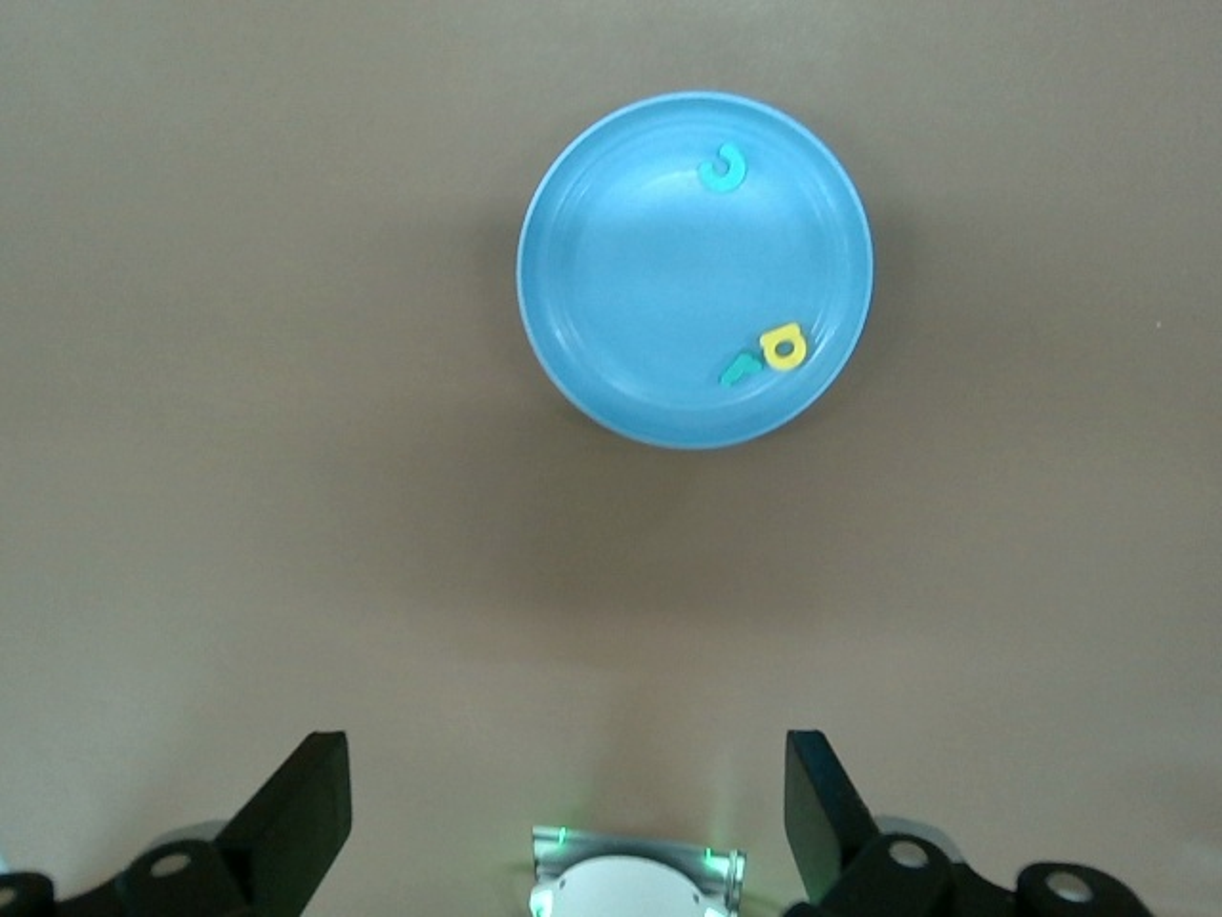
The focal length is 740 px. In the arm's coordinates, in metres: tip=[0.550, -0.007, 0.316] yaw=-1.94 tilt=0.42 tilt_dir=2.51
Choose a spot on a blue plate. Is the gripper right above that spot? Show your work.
Blue plate: at (697, 228)
Where the gripper would land: (659, 318)
Error right in the picture ~ 0.022 m
Error up in the picture ~ 0.052 m
Picture right, in the arm's axes = (cos(yaw), sin(yaw)) = (cos(-1.94), sin(-1.94)) = (-0.361, -0.933)
Picture up, in the arm's axes = (-sin(yaw), cos(yaw)) = (0.933, -0.361)
Move = error right * picture right + error up * picture up = 0.022 * (-0.361, -0.933) + 0.052 * (0.933, -0.361) = (0.041, -0.039) m
New position = tip + move = (0.550, -0.007) + (0.041, -0.039) = (0.591, -0.046) m
Length of the move = sqrt(0.041**2 + (-0.039)**2) = 0.057 m
Lined up (within 0.02 m)? 0.057 >= 0.02, so no
